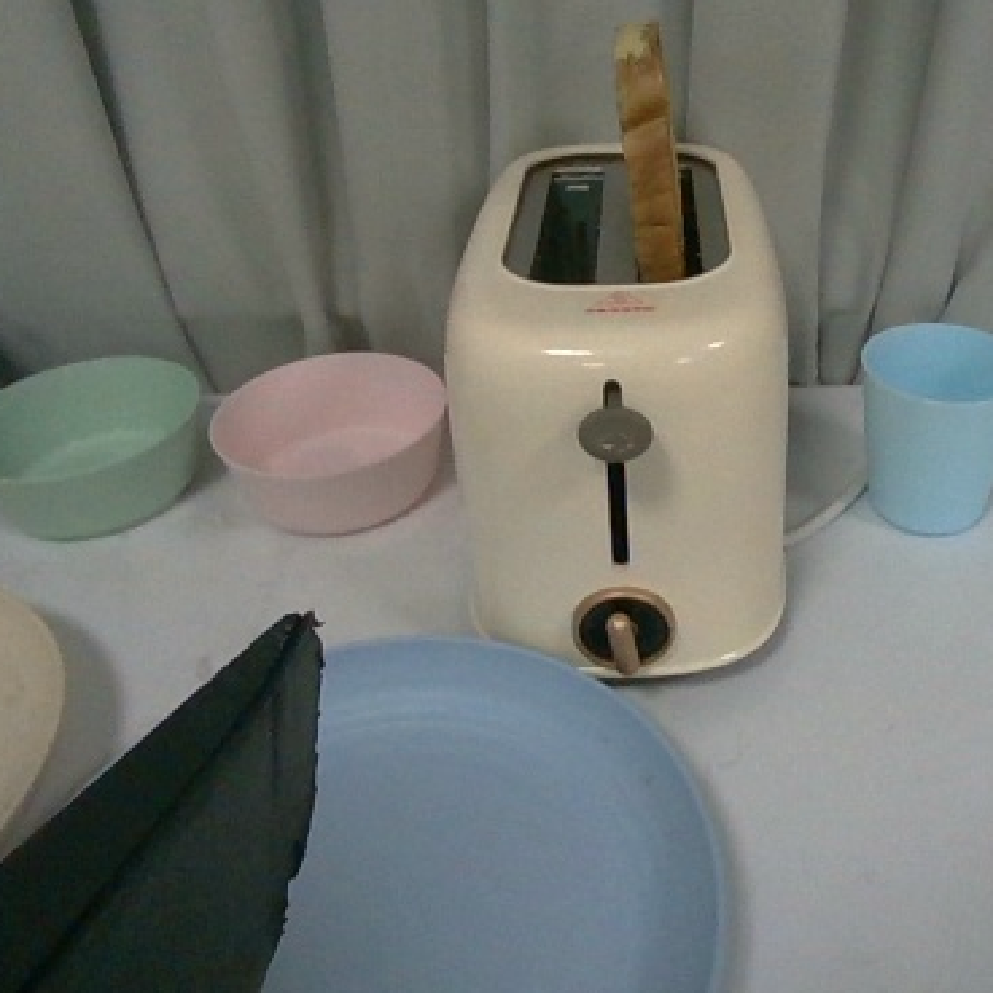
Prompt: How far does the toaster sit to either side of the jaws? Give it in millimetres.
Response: 12 millimetres left

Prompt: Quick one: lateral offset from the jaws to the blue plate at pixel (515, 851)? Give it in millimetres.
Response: 48 millimetres left

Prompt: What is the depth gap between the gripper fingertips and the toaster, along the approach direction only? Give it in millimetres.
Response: ~235 millimetres

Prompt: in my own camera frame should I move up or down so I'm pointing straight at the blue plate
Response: down

